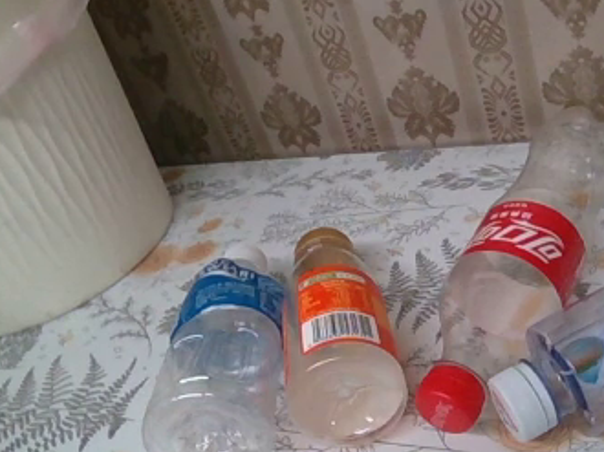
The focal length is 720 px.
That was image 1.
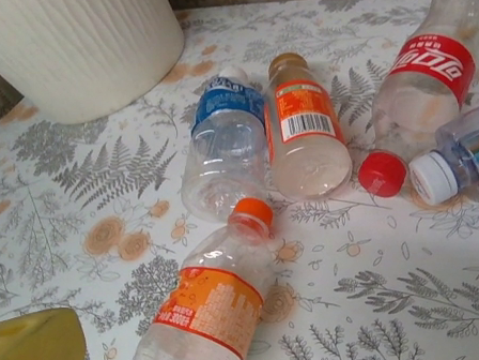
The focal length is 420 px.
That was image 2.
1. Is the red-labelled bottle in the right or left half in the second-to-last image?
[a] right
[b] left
[a]
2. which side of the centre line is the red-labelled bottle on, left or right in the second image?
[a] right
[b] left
[a]
